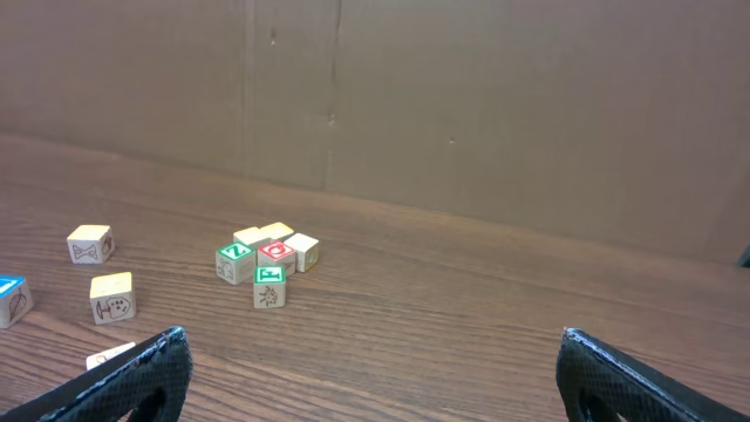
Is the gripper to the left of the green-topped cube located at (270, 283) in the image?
no
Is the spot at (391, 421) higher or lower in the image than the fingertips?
lower
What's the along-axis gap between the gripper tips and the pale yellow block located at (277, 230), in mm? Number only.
338
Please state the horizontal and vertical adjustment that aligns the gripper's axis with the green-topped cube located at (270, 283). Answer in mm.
left by 100, then down by 148
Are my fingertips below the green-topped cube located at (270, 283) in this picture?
yes
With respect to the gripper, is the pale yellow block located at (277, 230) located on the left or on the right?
left
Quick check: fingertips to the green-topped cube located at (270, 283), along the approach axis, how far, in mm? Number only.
234
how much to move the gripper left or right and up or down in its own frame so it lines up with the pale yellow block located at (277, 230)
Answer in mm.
left by 117, then down by 144
